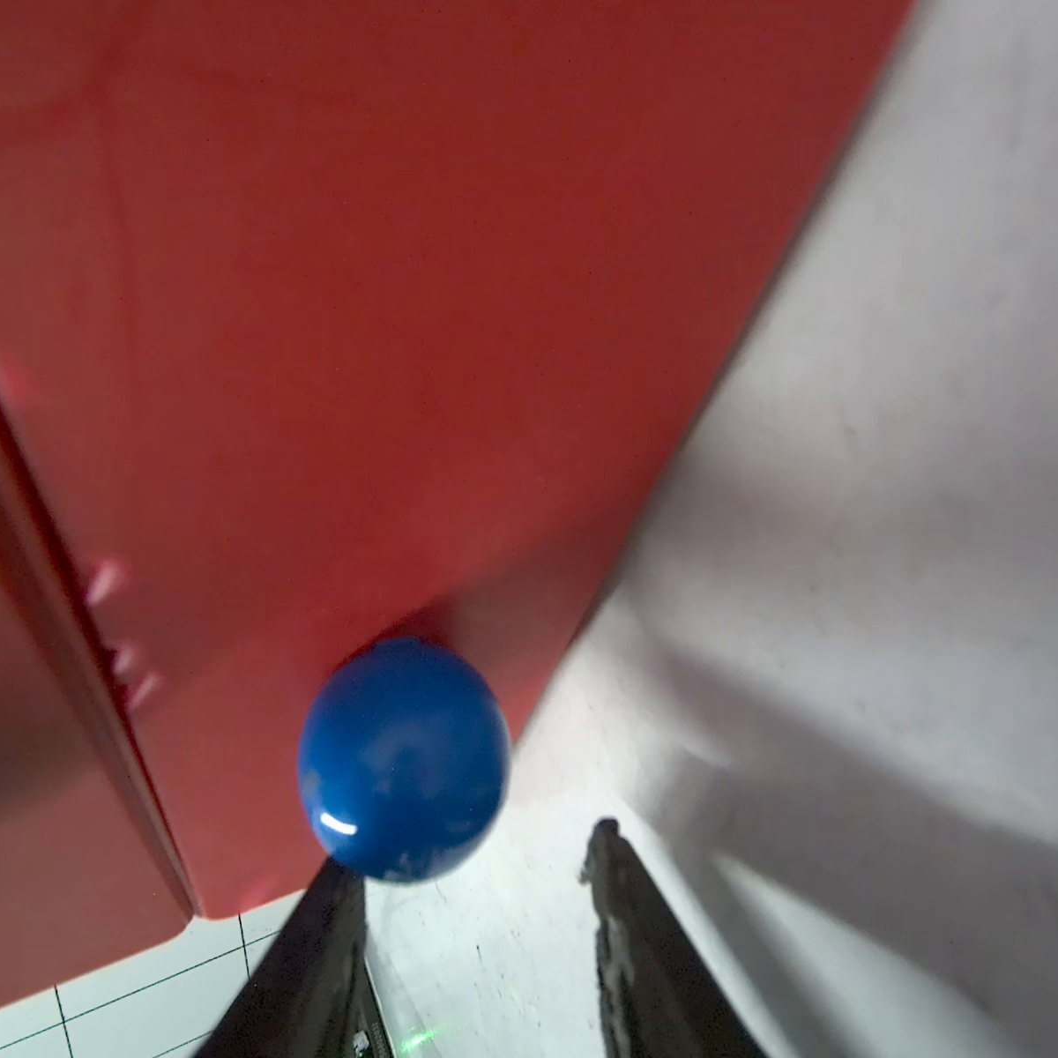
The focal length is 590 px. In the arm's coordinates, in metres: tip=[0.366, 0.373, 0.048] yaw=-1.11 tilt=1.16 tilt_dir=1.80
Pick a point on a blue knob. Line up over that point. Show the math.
Blue knob: at (402, 761)
Spot straight below the gripper: (589, 831)
Gap right in the image ≈ 0.008 m (measured in the arm's xy plane; from this camera angle, the point appears left of the landing spot)
Gap up in the image ≈ 0.026 m
Image right, in the arm's axes = (cos(yaw), sin(yaw)) = (cos(-1.11), sin(-1.11)) = (0.445, -0.896)
Image up, in the arm's axes = (-sin(yaw), cos(yaw)) = (0.896, 0.445)
Move = gap right · image right + gap up · image up = 0.008 · (0.445, -0.896) + 0.026 · (0.896, 0.445) = (0.027, 0.004) m
Goal = tip + move = (0.366, 0.373) + (0.027, 0.004) = (0.393, 0.377) m
Length of the move = √(0.027² + 0.004²) = 0.027 m
Lined up before moving (within 0.02 m)? 0.027 ≥ 0.02, so no
